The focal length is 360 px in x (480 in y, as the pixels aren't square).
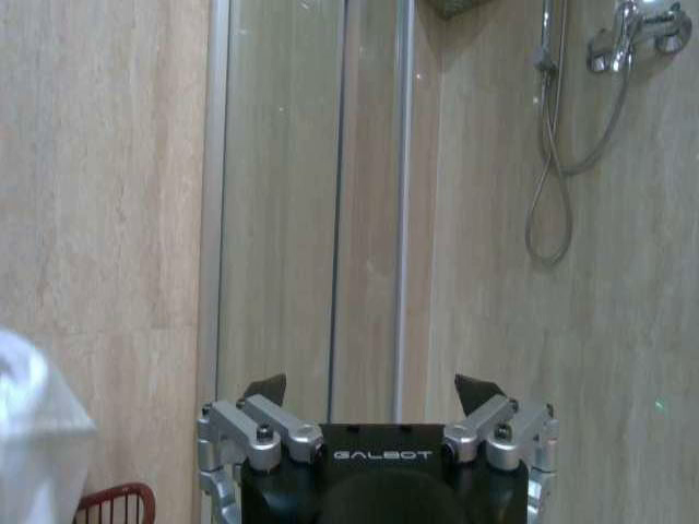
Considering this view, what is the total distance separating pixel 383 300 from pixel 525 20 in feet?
3.39

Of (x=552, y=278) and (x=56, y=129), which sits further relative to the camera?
(x=552, y=278)

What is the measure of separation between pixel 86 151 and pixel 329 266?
1.494 feet

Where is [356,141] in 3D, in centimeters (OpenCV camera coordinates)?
(0.4, -12.4, 46.7)

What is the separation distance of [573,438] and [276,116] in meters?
0.99

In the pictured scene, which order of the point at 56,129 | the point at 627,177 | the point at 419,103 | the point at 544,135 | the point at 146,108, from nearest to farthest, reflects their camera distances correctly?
the point at 56,129, the point at 146,108, the point at 627,177, the point at 544,135, the point at 419,103

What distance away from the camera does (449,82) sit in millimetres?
1293

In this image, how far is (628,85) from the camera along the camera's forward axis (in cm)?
92.5

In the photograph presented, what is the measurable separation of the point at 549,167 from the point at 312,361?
89.5 centimetres

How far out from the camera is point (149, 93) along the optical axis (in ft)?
2.14

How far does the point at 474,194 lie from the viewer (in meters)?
1.20

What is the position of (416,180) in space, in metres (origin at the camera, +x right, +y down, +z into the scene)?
(0.220, -0.224, 1.234)

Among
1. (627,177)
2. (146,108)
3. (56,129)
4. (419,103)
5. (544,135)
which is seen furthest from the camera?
(419,103)

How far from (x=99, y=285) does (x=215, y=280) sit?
0.19 m

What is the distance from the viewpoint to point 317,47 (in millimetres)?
520

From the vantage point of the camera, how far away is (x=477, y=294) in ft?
3.86

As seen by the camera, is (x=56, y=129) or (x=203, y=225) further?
(x=203, y=225)

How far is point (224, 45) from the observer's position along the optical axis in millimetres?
716

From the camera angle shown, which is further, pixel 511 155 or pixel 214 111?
pixel 511 155

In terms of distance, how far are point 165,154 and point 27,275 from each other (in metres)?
0.26

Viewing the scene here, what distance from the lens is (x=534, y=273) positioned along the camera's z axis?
1058mm

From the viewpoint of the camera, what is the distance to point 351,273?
46.7 cm

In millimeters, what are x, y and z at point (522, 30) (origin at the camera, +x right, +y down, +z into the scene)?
(536, -561, 1117)
